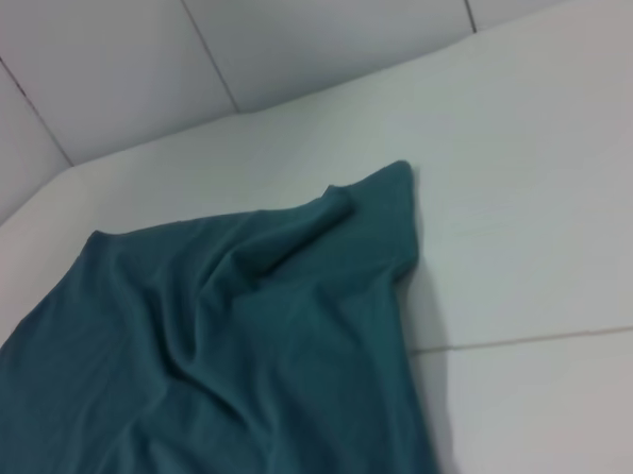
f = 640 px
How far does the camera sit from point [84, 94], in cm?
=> Roughly 110.1 cm from the viewpoint.
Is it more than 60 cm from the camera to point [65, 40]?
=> Yep.
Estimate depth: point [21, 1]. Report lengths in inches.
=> Somewhere near 40.4 in.
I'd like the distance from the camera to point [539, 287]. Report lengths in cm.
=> It's about 41.1 cm away.
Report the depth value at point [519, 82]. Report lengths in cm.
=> 67.9 cm or so.
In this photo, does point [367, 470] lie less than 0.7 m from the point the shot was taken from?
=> Yep.
